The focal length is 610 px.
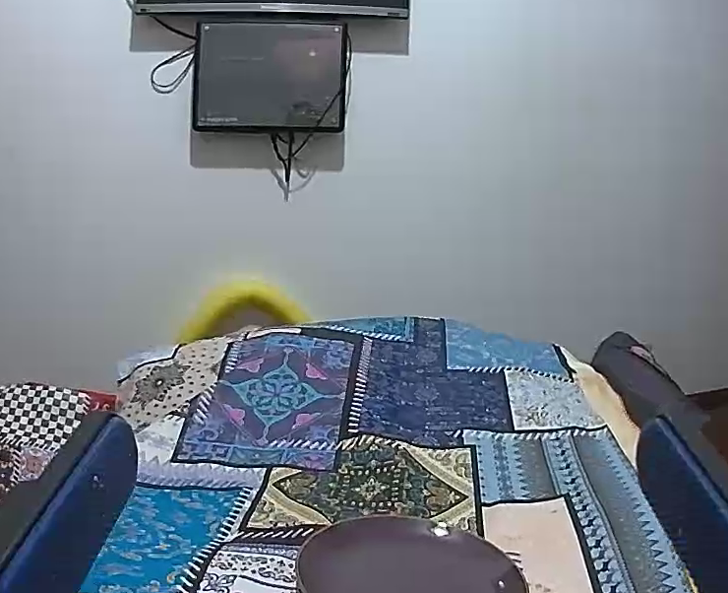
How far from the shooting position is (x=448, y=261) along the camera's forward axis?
5.630 ft

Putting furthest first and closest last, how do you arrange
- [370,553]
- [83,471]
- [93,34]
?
[93,34] > [370,553] > [83,471]

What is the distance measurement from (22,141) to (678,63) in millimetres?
2016

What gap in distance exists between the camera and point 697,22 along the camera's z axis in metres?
1.646

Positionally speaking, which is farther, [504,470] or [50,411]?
[50,411]

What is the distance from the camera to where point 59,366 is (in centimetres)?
161.0

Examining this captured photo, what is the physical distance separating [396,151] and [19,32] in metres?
1.137

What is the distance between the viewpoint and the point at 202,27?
139.2 cm

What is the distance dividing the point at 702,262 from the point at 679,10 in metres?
0.867

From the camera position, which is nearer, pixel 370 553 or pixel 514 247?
pixel 370 553

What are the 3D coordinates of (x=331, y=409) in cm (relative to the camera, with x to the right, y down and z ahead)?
(-4.3, 14.6, 77.4)

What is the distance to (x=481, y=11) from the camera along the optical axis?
1549mm

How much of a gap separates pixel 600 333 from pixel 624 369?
16.3 cm

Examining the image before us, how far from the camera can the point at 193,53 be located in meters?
1.471

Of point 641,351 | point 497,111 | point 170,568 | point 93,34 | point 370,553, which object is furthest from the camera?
point 641,351

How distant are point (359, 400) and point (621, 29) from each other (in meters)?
1.496

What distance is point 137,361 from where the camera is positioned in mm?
958

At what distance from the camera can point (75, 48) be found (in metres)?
1.416

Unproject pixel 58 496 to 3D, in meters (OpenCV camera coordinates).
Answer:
(-0.053, 0.036, 0.092)

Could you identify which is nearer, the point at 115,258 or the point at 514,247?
the point at 115,258

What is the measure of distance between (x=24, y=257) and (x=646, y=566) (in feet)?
5.401

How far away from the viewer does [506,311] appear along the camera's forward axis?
178.7 cm

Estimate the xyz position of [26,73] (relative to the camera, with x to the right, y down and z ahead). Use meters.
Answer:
(-0.945, -0.593, 1.406)
